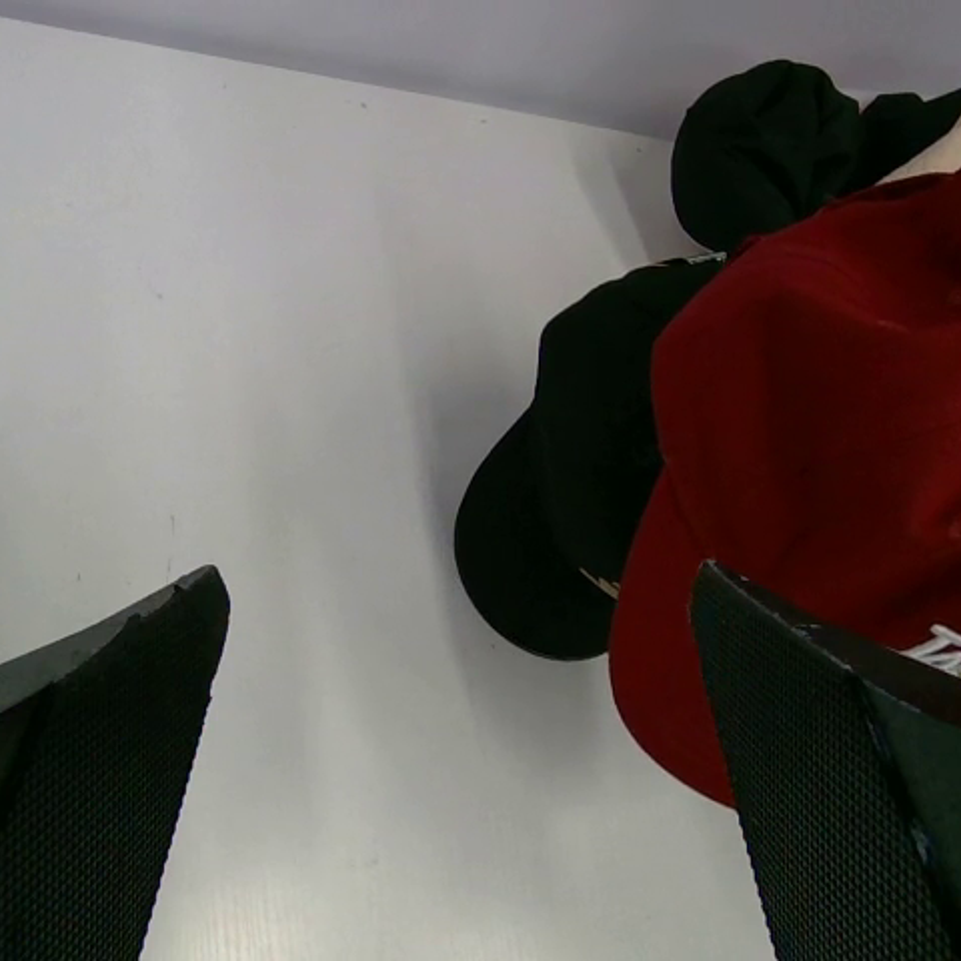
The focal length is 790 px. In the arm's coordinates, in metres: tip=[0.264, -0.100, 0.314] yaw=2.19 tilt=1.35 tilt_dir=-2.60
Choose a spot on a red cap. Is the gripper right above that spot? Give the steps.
Red cap: pixel (881, 401)
Going straight down, the gripper lands at: (258, 757)
Offset right in the image: about 0.140 m
Offset up in the image: about 0.072 m
Image right, in the arm's axes = (cos(yaw), sin(yaw)) = (cos(2.19), sin(2.19)) = (-0.580, 0.814)
Image up, in the arm's axes = (-sin(yaw), cos(yaw)) = (-0.814, -0.580)
Move = offset right * image right + offset up * image up = 0.140 * (-0.580, 0.814) + 0.072 * (-0.814, -0.580) = (-0.140, 0.072) m
Goal = tip + move = (0.264, -0.100) + (-0.140, 0.072) = (0.124, -0.028) m
Length of the move = sqrt((-0.140)^2 + 0.072^2) = 0.157 m
Lined up (within 0.02 m)? 0.157 >= 0.02, so no
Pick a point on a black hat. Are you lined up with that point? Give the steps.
Black hat: pixel (569, 481)
Going straight down, the gripper lands at: (258, 757)
Offset right in the image: about 0.116 m
Offset up in the image: about 0.113 m
Image right, in the arm's axes = (cos(yaw), sin(yaw)) = (cos(2.19), sin(2.19)) = (-0.580, 0.814)
Image up, in the arm's axes = (-sin(yaw), cos(yaw)) = (-0.814, -0.580)
Move = offset right * image right + offset up * image up = 0.116 * (-0.580, 0.814) + 0.113 * (-0.814, -0.580) = (-0.159, 0.029) m
Goal = tip + move = (0.264, -0.100) + (-0.159, 0.029) = (0.105, -0.071) m
Length of the move = sqrt((-0.159)^2 + 0.029^2) = 0.162 m
Lined up (within 0.02 m)? 0.162 >= 0.02, so no
